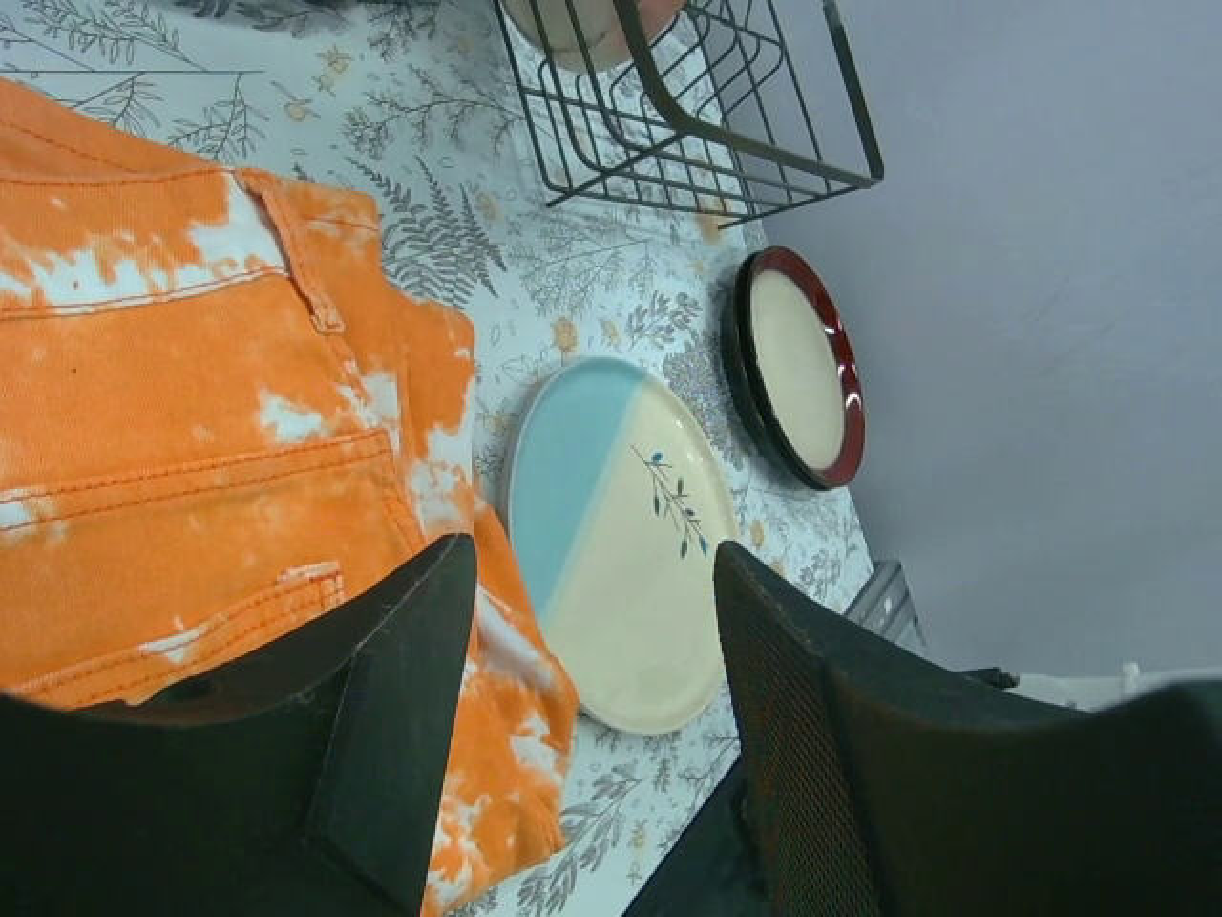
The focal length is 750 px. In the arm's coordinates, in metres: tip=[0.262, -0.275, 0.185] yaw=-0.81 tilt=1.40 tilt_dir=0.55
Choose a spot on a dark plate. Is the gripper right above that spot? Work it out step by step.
Dark plate: at (749, 392)
Where the gripper would land: (217, 647)
Error right in the picture ≈ 0.321 m
Error up in the picture ≈ 0.224 m
Picture right, in the arm's axes = (cos(yaw), sin(yaw)) = (cos(-0.81), sin(-0.81)) = (0.689, -0.724)
Picture up, in the arm's axes = (-sin(yaw), cos(yaw)) = (0.724, 0.689)
Move = error right × picture right + error up × picture up = 0.321 × (0.689, -0.724) + 0.224 × (0.724, 0.689) = (0.383, -0.078) m
Goal = tip + move = (0.262, -0.275) + (0.383, -0.078) = (0.645, -0.353) m
Distance to move = √(0.383² + (-0.078)²) = 0.391 m
Lined up (within 0.02 m)? 0.391 ≥ 0.02, so no
